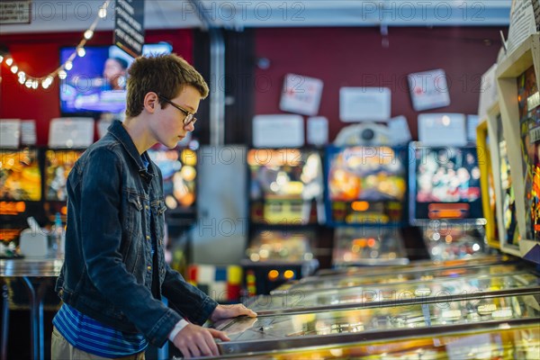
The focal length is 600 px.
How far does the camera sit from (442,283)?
9.27ft

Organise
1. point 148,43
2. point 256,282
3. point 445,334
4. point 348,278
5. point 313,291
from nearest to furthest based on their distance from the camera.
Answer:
1. point 445,334
2. point 313,291
3. point 348,278
4. point 256,282
5. point 148,43

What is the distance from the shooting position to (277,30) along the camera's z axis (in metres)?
6.87

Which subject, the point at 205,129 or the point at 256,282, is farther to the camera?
the point at 205,129

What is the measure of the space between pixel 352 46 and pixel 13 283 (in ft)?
15.5

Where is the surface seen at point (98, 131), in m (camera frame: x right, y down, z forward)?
(-1.96, -0.55, 6.86)

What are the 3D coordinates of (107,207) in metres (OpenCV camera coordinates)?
(-0.43, 0.07, 1.57)

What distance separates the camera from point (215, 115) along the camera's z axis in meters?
6.86

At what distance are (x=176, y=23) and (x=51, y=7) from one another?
1.35 m

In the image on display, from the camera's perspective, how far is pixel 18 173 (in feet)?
20.0

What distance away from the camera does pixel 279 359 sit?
5.04ft

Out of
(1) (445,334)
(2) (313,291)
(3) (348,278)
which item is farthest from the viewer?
(3) (348,278)

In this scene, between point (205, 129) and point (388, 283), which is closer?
point (388, 283)

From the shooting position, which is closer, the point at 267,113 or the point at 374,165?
the point at 374,165

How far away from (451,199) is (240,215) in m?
2.05

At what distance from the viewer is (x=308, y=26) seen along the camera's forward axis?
270 inches

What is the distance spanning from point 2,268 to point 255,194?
2.95 metres

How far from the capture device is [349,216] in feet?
18.9

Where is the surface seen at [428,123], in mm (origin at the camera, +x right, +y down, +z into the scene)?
(1743, -617, 6578)

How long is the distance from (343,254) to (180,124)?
161 inches

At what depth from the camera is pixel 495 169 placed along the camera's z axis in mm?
2963

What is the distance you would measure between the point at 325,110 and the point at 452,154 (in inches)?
66.2

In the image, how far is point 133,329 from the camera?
1720mm
